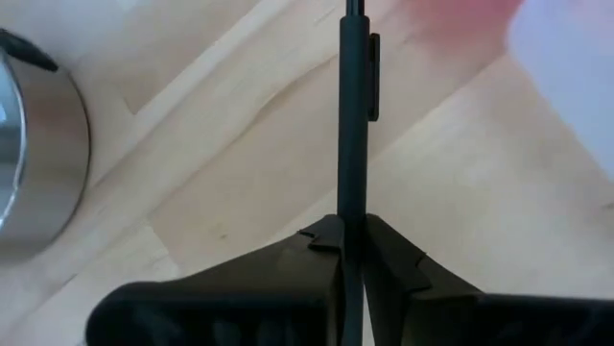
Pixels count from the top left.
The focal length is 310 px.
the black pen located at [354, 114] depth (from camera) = 3.8 inches
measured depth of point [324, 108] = 5.6 inches
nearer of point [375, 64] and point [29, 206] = Point [375, 64]
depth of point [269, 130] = 5.7 inches
